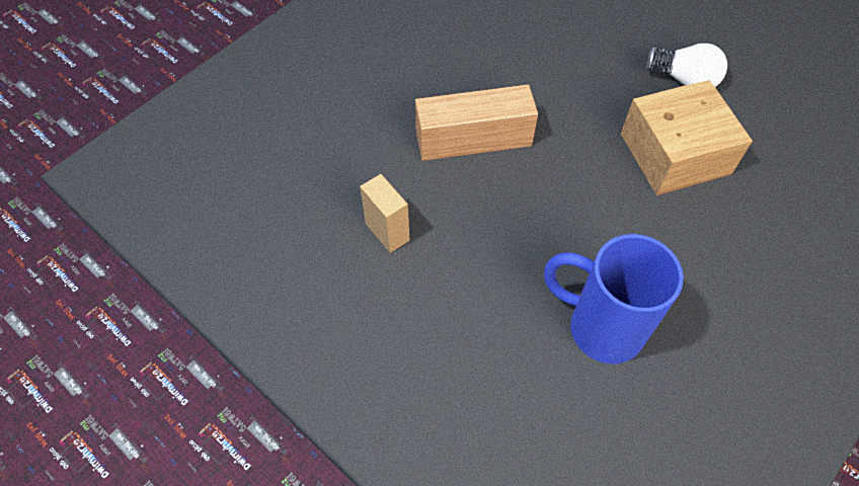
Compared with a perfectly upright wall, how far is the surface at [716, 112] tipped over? 90 degrees
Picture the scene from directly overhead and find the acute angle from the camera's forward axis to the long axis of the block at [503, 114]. 81 degrees
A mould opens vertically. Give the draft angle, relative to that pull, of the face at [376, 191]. 90 degrees
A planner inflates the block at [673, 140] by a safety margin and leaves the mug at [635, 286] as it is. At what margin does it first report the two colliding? 13 cm
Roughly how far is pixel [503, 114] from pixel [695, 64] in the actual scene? 22 cm
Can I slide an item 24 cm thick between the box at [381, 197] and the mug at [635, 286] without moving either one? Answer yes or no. no
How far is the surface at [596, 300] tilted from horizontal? 90 degrees
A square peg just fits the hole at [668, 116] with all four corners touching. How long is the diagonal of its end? 1 cm
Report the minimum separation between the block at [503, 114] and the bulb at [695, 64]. 15 cm
